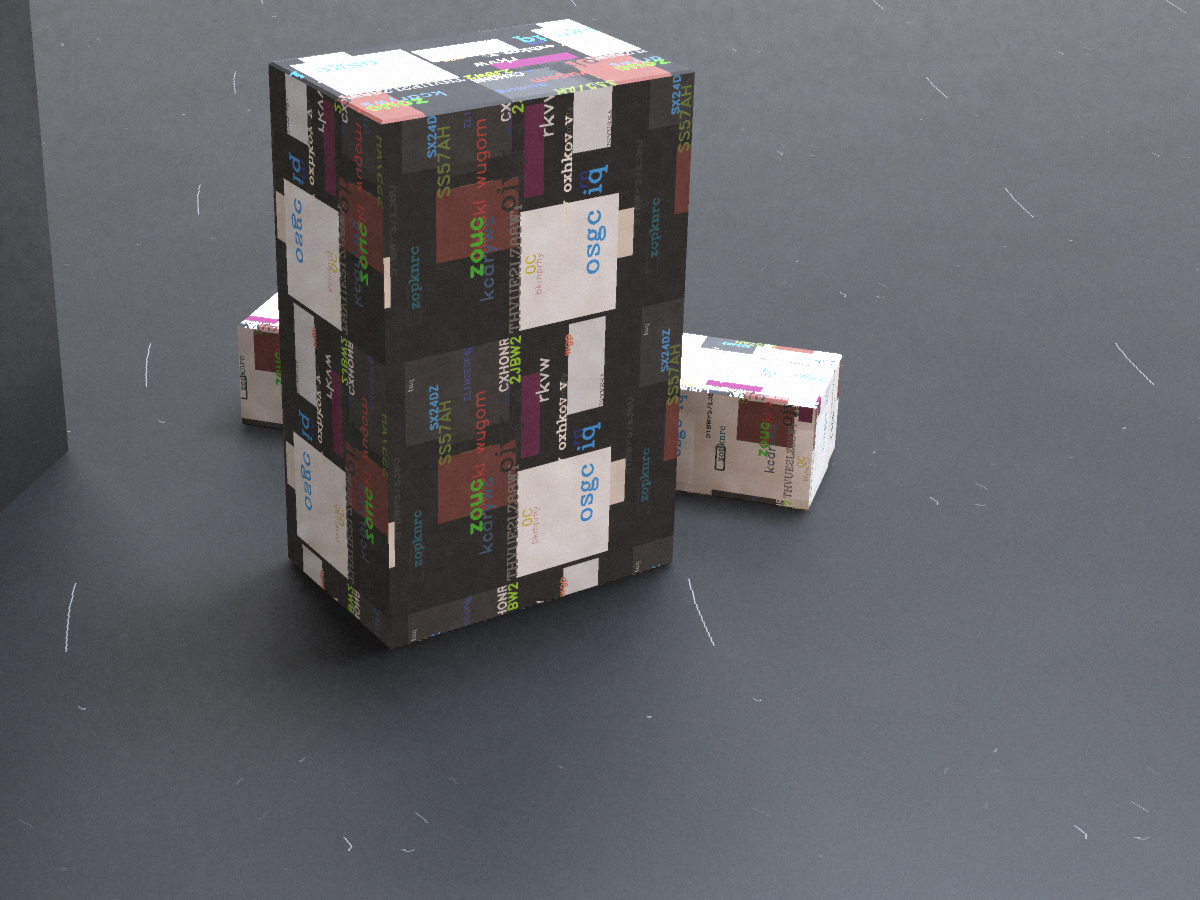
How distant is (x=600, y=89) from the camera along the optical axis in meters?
0.61

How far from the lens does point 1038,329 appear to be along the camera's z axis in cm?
87.7

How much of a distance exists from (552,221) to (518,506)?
0.09 m

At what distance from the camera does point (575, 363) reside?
638 mm

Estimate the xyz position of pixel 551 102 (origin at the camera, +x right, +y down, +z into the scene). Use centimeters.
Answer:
(-1.3, -9.5, 59.8)

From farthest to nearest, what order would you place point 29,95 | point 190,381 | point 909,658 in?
point 190,381
point 29,95
point 909,658

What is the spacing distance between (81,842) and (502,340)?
0.18 m

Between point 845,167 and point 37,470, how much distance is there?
47.0 centimetres

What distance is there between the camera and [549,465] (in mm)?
647

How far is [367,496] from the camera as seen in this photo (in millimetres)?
628

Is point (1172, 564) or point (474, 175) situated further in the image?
point (1172, 564)

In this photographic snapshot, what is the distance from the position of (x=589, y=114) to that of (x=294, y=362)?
0.12 m

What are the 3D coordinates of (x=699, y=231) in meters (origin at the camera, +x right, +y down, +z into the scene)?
(0.044, -0.097, 0.971)

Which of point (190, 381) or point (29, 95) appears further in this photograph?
point (190, 381)

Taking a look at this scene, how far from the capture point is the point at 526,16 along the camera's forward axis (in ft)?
4.27

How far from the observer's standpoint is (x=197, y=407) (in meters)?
0.79

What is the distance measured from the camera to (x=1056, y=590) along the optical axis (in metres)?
0.68
